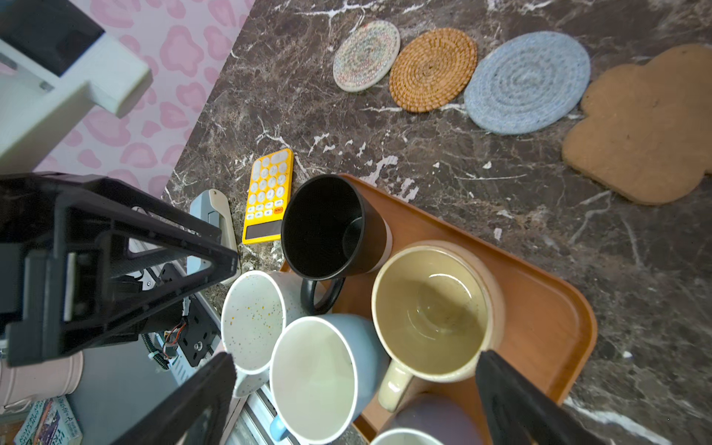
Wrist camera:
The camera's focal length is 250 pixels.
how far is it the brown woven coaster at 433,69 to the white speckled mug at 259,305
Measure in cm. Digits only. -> 33.8
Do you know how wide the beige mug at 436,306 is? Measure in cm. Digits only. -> 8.9
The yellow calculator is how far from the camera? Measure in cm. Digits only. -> 38.5
